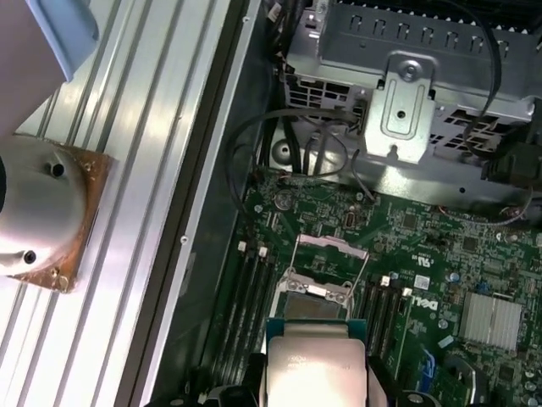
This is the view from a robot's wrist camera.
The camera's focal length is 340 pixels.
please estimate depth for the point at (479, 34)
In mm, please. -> 259 millimetres
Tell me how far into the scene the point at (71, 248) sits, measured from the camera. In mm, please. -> 363 millimetres
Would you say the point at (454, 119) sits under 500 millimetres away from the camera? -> yes
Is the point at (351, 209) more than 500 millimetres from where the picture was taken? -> no
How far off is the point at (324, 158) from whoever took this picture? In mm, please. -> 356 millimetres
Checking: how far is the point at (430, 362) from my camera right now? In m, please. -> 0.298 metres
